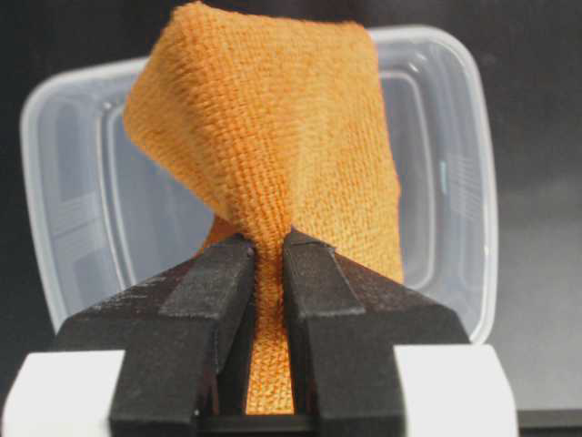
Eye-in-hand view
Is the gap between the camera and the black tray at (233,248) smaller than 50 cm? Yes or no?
I don't see the black tray anywhere in the frame.

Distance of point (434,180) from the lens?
Seen from the camera, point (434,180) lies at a depth of 33.2 cm.

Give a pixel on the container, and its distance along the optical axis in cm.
(455,136), 31.8 cm

